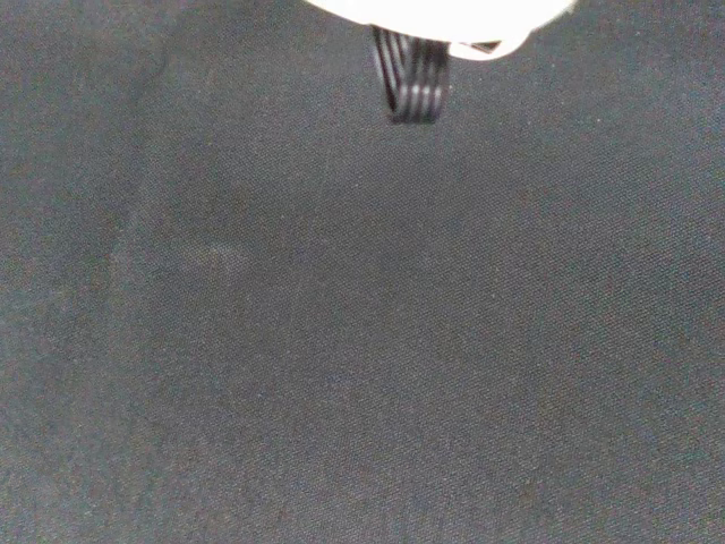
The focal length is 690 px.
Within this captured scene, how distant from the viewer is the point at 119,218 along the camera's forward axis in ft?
0.66

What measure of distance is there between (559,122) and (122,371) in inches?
5.43

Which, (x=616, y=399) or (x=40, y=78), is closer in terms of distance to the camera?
(x=616, y=399)

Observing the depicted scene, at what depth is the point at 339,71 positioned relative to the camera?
0.653 ft

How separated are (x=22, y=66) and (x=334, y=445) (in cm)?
14.8

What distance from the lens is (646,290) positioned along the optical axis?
17.9 cm

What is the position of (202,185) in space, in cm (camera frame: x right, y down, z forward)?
(-4.7, -2.5, 19.9)

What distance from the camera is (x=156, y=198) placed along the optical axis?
20.0 centimetres

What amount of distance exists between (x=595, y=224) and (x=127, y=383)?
13.4 centimetres

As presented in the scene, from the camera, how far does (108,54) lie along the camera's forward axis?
0.686 ft

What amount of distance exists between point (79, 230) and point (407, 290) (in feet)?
0.32

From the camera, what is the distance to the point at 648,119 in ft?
0.61

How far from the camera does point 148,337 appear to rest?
194 mm

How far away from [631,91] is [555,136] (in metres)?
0.02

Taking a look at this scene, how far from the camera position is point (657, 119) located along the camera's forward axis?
0.609ft

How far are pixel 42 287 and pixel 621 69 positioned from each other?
17.3 centimetres

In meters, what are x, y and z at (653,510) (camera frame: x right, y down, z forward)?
(0.070, 0.058, 0.171)

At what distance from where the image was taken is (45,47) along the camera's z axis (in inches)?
8.35

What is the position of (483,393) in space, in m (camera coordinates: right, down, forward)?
(0.031, 0.031, 0.180)
